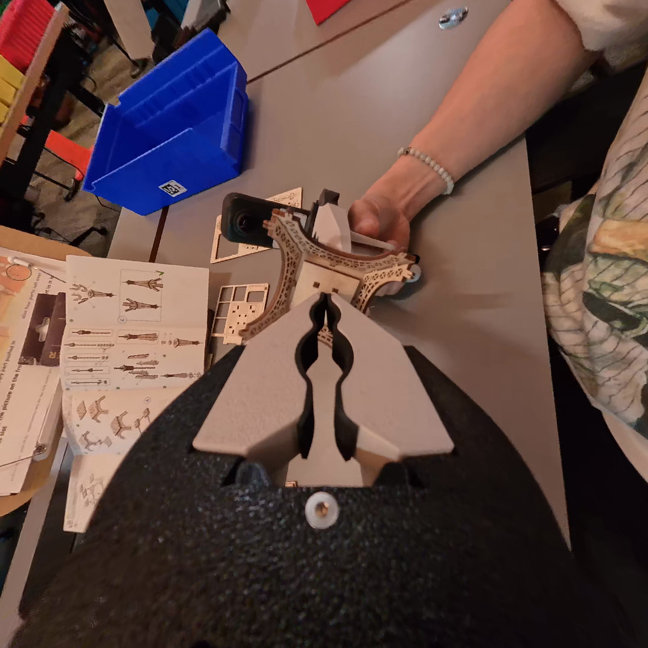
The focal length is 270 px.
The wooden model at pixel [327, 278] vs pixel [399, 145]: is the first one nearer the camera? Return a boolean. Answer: True
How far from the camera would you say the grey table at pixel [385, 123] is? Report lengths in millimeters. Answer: About 367 millimeters
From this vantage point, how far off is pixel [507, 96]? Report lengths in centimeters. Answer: About 25.8 centimeters
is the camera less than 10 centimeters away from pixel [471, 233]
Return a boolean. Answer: False
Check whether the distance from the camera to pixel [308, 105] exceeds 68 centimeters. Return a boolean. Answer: False
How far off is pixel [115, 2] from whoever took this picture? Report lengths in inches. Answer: About 85.5 inches
